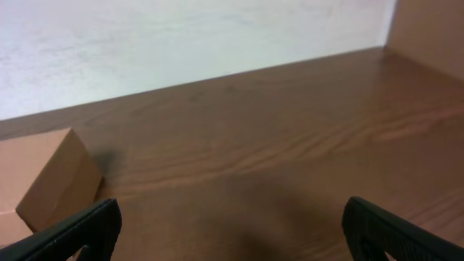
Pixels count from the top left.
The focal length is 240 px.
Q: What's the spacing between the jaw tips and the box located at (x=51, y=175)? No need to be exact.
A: 27 cm
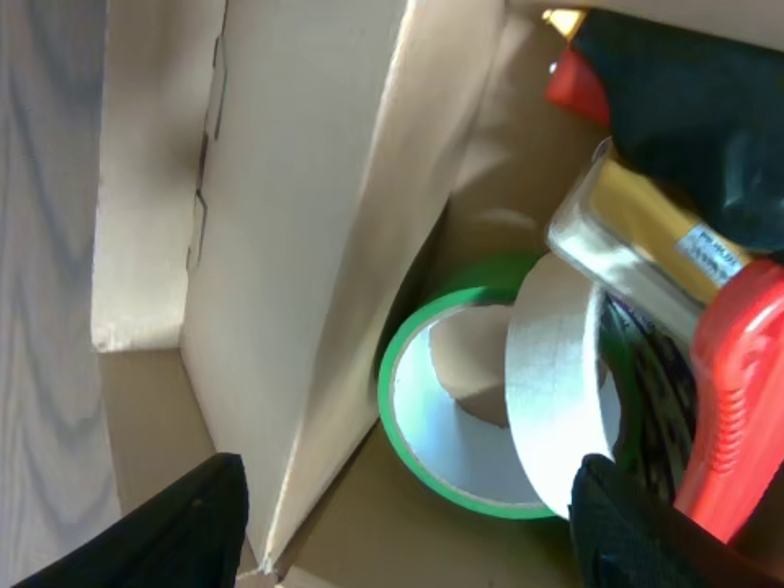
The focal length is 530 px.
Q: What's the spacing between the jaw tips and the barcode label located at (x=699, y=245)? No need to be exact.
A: 10 cm
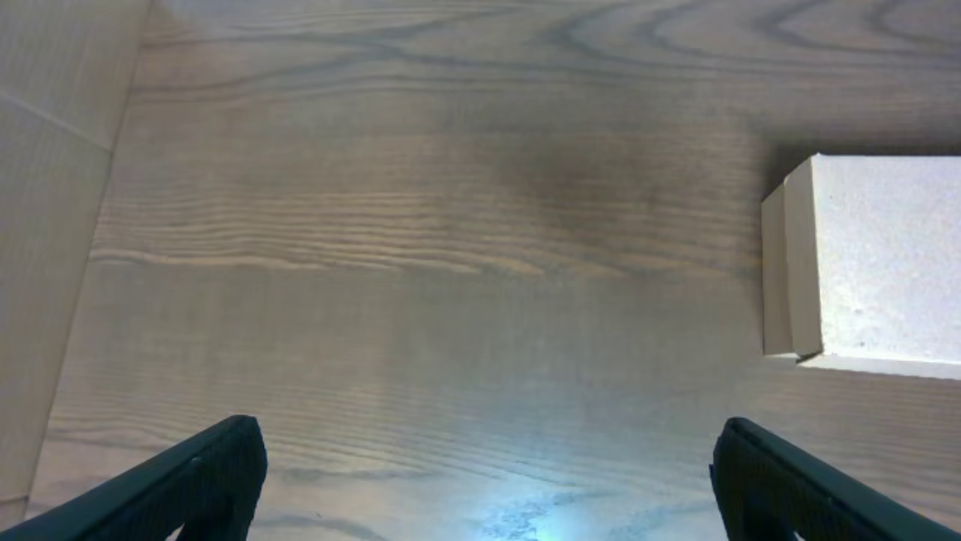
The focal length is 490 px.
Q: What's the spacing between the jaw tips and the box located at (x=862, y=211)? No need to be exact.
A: 34 cm
